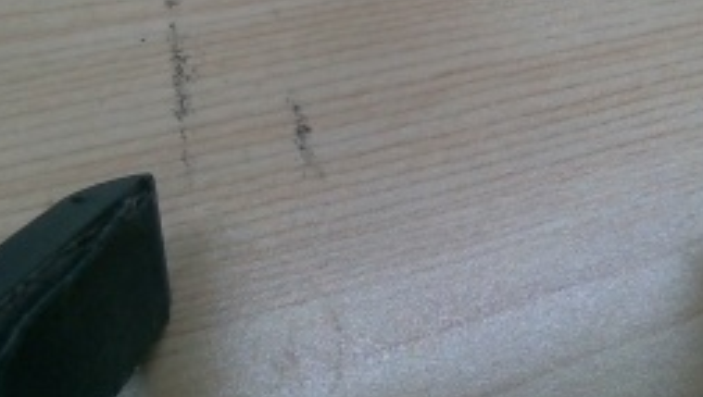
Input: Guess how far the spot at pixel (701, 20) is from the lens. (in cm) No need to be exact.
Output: About 12 centimeters.
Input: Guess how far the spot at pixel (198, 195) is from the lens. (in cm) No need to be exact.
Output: About 11 centimeters.
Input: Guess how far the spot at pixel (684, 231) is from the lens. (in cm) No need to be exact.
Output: About 10 centimeters.
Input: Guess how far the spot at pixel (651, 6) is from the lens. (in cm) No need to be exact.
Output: About 12 centimeters.
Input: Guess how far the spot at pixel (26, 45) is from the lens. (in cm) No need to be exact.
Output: About 13 centimeters.
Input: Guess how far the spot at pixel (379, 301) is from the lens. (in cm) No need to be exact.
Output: About 10 centimeters.
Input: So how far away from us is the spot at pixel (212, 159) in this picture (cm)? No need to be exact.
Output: About 11 centimeters.
